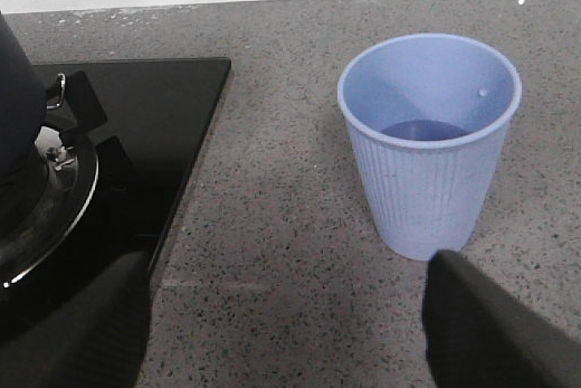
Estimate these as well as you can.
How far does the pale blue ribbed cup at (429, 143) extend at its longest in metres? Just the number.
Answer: 0.111
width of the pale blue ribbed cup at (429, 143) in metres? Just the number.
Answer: 0.073
